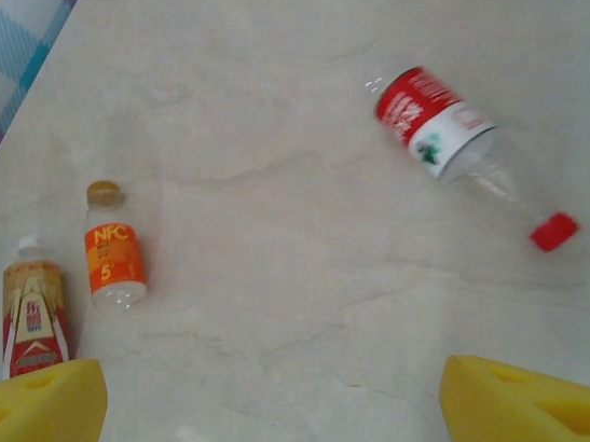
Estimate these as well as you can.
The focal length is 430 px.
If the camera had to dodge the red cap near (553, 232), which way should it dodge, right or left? left
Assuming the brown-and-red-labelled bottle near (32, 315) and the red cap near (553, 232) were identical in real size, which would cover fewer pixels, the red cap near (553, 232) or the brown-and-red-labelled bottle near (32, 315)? the brown-and-red-labelled bottle
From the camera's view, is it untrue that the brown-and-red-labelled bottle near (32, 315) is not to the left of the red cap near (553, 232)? yes
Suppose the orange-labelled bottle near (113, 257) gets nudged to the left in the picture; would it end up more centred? no
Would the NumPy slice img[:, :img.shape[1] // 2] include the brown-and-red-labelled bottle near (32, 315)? yes
